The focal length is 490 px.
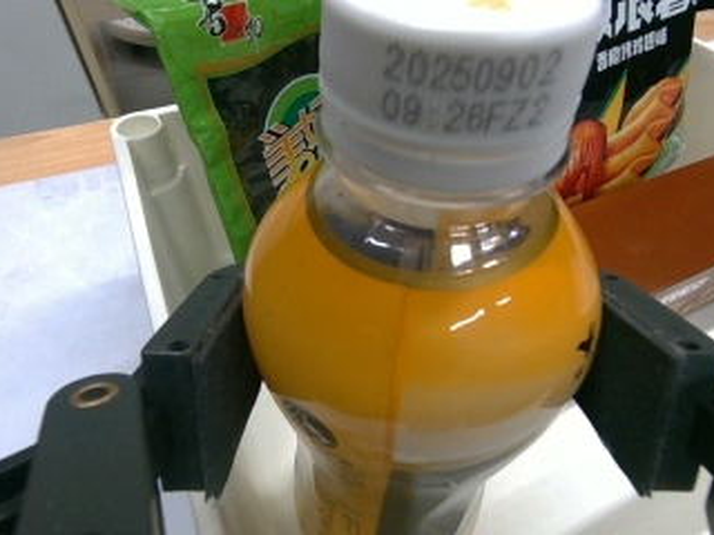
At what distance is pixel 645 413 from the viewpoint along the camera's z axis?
2.91 inches

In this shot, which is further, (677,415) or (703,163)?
(703,163)

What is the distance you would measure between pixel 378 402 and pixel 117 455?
0.032 m

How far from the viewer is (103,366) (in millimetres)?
206

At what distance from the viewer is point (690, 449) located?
2.80 inches

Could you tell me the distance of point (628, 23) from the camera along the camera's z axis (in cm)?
18.0

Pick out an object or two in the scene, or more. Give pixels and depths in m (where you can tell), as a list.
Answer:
- tray wall (150, 186)
- white cap (460, 85): 0.049 m

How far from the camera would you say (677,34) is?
0.635 feet

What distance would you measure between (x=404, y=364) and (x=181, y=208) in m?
0.172

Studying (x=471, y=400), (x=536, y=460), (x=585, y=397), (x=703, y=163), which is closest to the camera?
(x=471, y=400)

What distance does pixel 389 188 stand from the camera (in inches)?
2.36

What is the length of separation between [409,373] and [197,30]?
134mm

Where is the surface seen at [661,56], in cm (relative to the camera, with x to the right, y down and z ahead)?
(12.3, -8.5, 19.4)

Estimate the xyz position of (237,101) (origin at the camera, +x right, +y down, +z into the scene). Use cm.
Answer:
(-4.1, -5.7, 16.5)

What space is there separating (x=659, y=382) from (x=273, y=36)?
15.5 cm

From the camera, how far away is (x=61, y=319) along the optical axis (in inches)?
8.72

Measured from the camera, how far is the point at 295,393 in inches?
2.82

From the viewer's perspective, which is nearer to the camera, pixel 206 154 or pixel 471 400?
pixel 471 400
